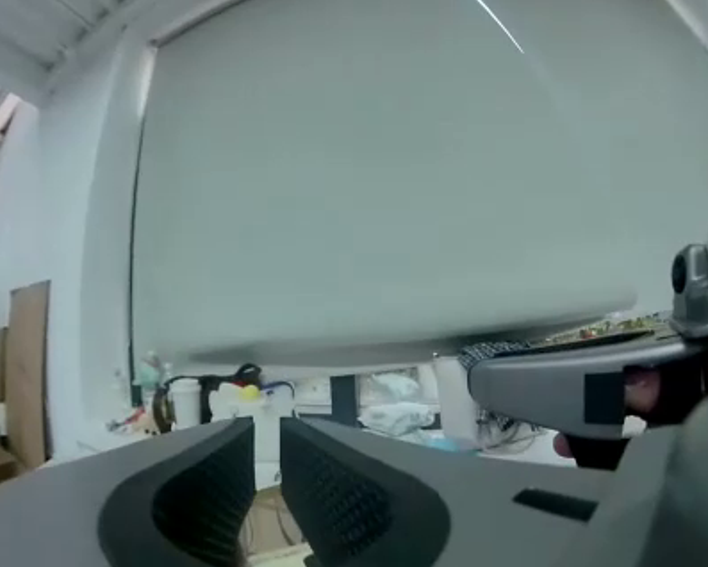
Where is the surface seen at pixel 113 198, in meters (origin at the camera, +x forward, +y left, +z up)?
(0.847, 1.039, 0.399)

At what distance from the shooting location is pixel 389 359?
0.768 metres

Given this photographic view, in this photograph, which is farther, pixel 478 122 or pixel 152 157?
pixel 152 157

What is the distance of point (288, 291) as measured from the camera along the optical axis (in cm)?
81.3

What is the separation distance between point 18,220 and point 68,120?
2.551 feet

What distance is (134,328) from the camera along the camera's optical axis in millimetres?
873

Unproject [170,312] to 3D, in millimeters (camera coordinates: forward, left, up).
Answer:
(857, 689, -117)

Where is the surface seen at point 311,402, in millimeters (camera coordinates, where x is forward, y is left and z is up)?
(883, 131, -411)

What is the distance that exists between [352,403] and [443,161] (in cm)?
77.9

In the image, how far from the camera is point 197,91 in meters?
0.980

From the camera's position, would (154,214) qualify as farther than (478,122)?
Yes

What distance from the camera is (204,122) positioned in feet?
3.106

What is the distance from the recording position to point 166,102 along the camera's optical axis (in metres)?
1.002

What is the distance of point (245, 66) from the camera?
961 mm

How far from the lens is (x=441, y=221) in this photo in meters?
0.787

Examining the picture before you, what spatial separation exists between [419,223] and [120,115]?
1.486 m

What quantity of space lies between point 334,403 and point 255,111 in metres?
1.120

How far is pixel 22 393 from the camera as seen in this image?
2.109ft

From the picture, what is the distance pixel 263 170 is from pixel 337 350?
67.0cm

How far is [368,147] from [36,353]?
5.640ft

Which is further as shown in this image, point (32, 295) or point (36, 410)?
point (32, 295)
